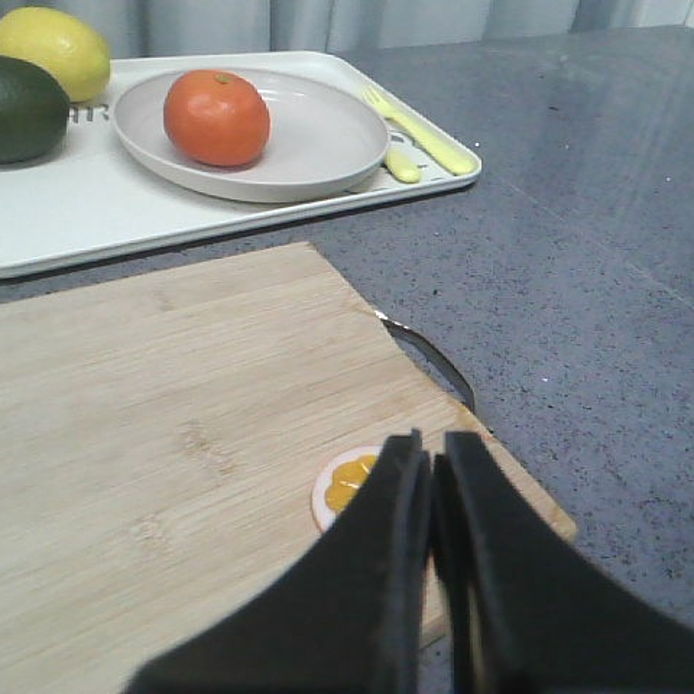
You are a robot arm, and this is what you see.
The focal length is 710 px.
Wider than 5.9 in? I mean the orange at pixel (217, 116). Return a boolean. false
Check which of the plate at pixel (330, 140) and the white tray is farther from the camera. I think the plate.
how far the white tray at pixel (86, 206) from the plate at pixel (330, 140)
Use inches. roughly 8.0 in
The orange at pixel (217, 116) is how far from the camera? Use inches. I'd say 18.6 in.
